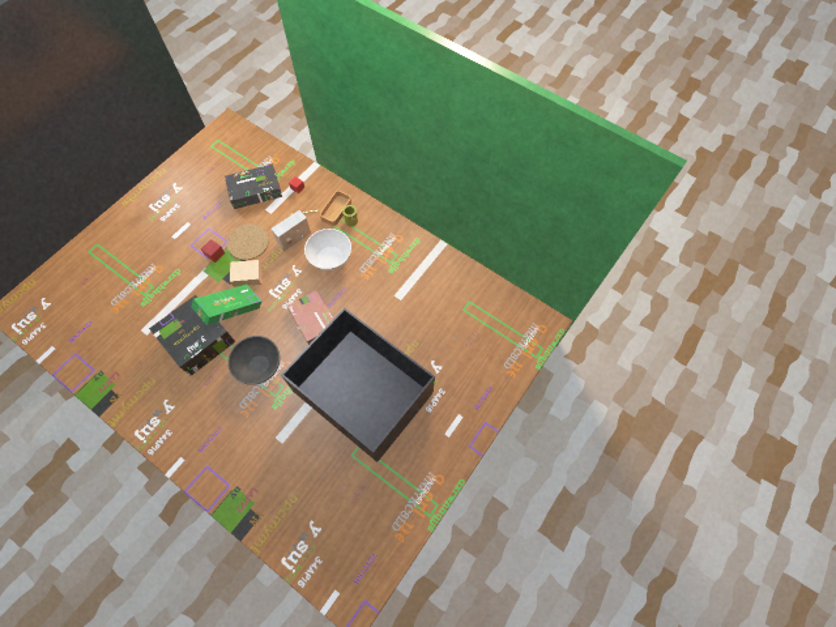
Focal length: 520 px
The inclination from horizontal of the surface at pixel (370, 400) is 0 degrees.
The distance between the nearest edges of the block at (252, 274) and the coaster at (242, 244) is 0.018m.
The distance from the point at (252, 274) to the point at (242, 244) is 0.099m.
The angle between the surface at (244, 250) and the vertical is 90 degrees.
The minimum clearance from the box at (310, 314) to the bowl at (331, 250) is 0.044m.
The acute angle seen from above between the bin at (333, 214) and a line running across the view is 63 degrees.
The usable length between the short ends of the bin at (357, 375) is 0.210m.
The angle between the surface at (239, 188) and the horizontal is 0 degrees.
